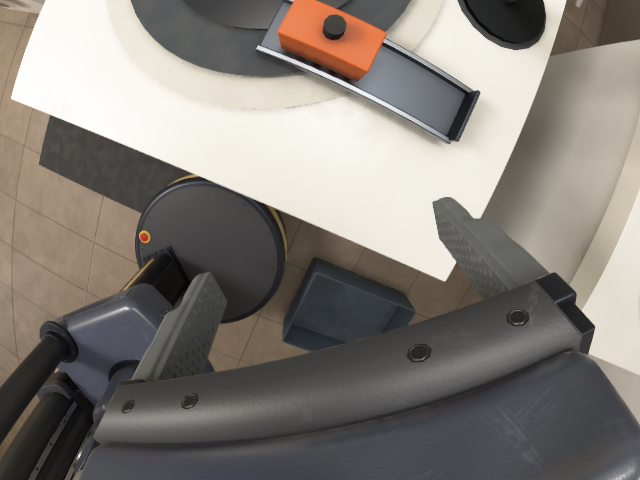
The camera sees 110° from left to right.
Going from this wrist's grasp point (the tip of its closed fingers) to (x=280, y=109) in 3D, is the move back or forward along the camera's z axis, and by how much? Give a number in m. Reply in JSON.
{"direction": "forward", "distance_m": 0.229}

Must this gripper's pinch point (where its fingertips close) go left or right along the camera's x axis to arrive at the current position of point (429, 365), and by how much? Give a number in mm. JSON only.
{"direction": "right", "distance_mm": 18}

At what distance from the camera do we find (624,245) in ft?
1.35

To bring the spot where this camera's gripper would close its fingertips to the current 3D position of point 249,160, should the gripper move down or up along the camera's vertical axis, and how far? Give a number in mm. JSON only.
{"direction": "up", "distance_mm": 107}

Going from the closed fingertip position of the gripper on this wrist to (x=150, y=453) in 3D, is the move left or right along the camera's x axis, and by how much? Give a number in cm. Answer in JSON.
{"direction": "left", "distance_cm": 3.6}

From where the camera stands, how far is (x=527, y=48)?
0.37 metres

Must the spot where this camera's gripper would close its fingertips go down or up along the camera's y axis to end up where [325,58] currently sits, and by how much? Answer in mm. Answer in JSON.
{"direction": "up", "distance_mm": 198}

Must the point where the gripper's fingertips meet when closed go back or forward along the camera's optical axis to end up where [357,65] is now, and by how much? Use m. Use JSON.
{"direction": "forward", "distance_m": 0.141}

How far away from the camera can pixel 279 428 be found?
0.172ft

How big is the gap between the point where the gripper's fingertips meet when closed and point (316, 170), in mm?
272

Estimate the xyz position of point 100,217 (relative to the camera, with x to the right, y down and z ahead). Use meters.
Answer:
(-1.035, -0.106, 1.331)

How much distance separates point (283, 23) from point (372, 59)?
0.10m

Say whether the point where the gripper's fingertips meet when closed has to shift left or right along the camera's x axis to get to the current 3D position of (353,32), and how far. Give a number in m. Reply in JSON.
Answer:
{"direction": "right", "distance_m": 0.032}

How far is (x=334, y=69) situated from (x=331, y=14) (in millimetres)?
73

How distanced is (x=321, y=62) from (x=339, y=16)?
77 mm

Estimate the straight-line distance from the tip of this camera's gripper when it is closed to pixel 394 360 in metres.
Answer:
0.10

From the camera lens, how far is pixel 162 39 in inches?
13.09

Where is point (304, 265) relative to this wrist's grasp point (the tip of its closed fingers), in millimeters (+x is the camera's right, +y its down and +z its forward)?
(-69, 105, 1303)

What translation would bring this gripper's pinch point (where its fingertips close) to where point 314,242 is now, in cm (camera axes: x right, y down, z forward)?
(-2.5, 0.4, 127.3)

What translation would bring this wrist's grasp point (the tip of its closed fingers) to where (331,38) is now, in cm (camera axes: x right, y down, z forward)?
(1.0, -20.3, 12.6)
